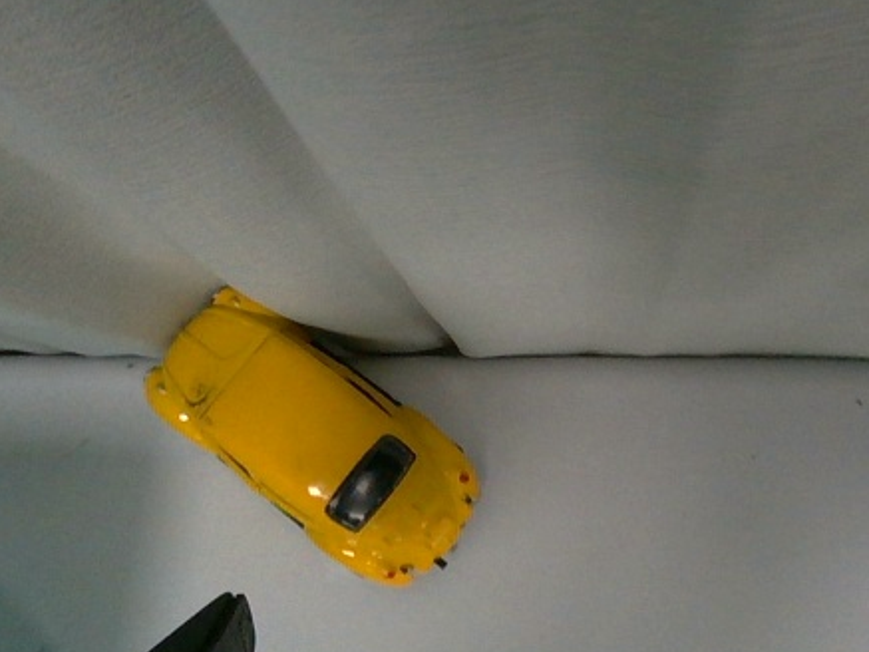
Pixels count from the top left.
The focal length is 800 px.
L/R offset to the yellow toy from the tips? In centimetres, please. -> 4.4cm to the left to line up with the yellow toy.
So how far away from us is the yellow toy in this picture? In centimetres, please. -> 20.7cm from the camera.
